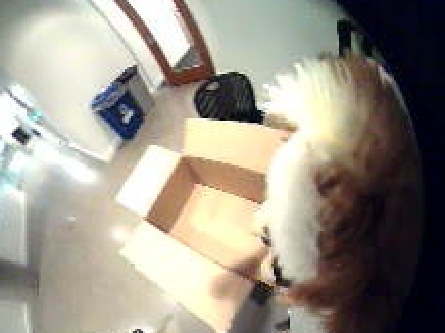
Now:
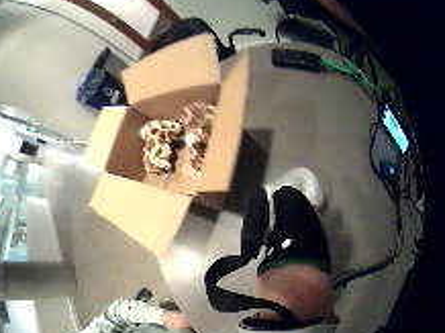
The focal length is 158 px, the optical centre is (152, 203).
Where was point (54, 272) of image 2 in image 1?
[15, 275]
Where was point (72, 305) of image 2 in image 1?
[28, 315]
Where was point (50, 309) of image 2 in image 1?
[3, 312]
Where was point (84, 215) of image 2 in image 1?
[60, 225]
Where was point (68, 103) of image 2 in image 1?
[79, 106]
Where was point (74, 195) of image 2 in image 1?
[54, 199]
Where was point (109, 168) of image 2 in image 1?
[150, 216]
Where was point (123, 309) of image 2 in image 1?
out of view
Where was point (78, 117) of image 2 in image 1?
[85, 123]
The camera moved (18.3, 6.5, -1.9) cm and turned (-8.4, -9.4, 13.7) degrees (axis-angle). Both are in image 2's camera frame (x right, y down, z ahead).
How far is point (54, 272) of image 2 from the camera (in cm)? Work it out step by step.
Same point in image 1: (15, 275)
Lens distortion: too large to triangulate
Depth ≈ 219.4 cm
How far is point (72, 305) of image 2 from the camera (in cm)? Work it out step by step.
Same point in image 1: (28, 315)
Lens distortion: too large to triangulate
Depth ≈ 230.3 cm
